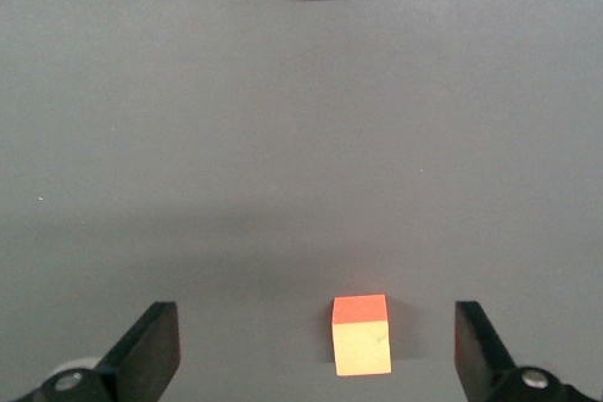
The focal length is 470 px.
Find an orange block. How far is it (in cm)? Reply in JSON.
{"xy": [361, 334], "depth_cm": 50.8}
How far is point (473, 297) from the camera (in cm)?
55.5
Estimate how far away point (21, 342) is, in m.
0.59
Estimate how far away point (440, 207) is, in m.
0.54
